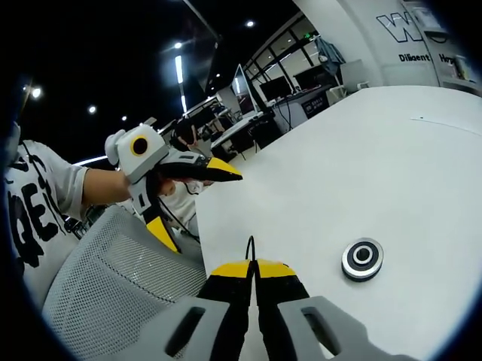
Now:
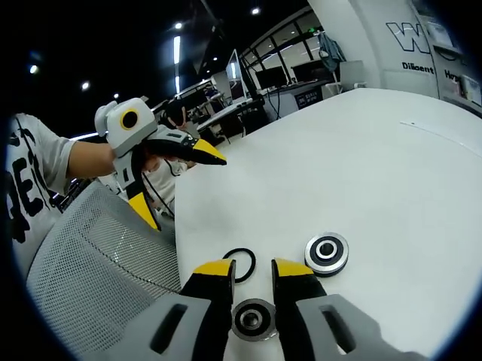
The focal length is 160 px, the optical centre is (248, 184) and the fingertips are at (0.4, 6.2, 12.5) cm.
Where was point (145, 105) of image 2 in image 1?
[154, 131]
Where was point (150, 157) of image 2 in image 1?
[164, 181]
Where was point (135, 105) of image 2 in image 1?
[144, 132]
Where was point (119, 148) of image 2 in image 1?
[132, 174]
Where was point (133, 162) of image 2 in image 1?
[148, 187]
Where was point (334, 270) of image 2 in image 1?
[369, 275]
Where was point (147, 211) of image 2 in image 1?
[166, 235]
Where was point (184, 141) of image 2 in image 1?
[197, 162]
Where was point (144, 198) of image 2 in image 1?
[161, 221]
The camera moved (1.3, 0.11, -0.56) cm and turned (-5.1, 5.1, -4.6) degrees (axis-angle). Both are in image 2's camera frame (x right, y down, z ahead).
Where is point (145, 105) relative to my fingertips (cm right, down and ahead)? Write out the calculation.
In image 1: (154, 131)
Lens distortion: too large to triangulate
Depth ≈ 16.8 cm
Right of the camera ≈ -14.3 cm
Down from the camera ≈ -11.0 cm
Offset = (right, down, depth) − fingertips = (-14.3, -11.0, 16.8) − (0.4, 6.2, 12.5) = (-14.7, -17.2, 4.3) cm
Is that point where the fingertips would close? no
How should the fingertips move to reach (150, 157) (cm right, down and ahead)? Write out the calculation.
In image 1: (164, 181)
Lens distortion: too large to triangulate
Depth ≈ 22.3 cm
Right of the camera ≈ -16.1 cm
Down from the camera ≈ -4.4 cm
Offset = (right, down, depth) − fingertips = (-16.1, -4.4, 22.3) − (0.4, 6.2, 12.5) = (-16.5, -10.6, 9.8) cm
Is that point where the fingertips would close? no
